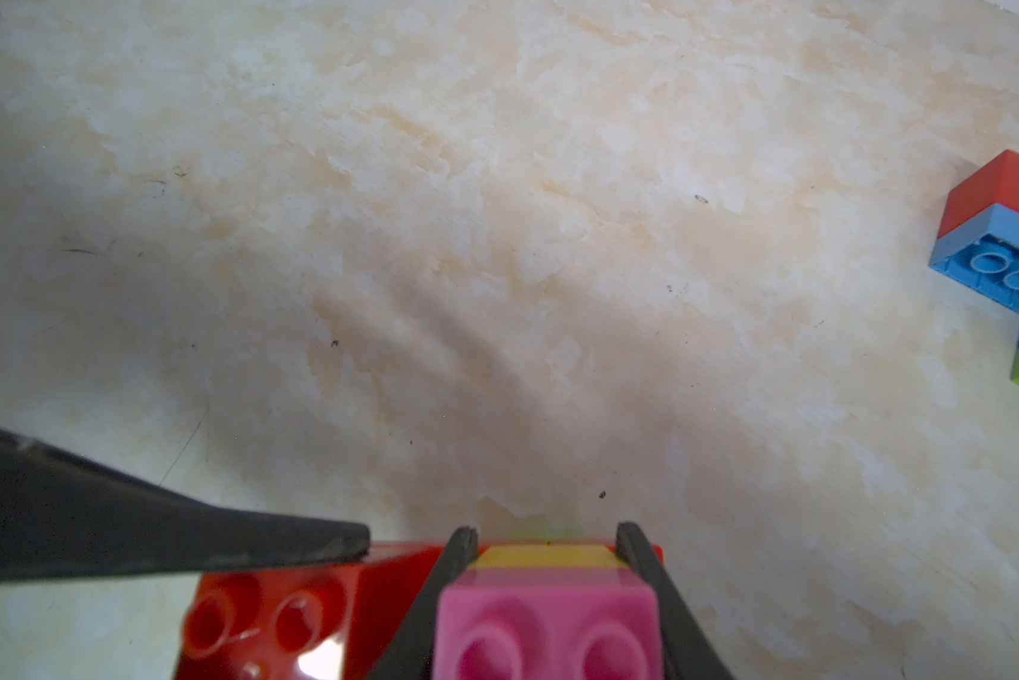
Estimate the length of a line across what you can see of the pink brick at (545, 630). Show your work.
Actual span ≈ 3.1 cm
Edge pixels: (436, 630), (659, 630)
Span in pixels = 659 − 436 = 223 px
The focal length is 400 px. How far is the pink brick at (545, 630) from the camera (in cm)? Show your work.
Distance from the camera = focal length × actual span / span in pixels = 400 × 3.1 / 223 = 5.6 cm
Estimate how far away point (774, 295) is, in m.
0.209
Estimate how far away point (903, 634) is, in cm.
15.6
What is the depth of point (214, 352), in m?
0.190
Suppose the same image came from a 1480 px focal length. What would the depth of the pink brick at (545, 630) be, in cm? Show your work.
Distance from the camera = focal length × actual span / span in pixels = 1480 × 3.1 / 223 = 20.6 cm
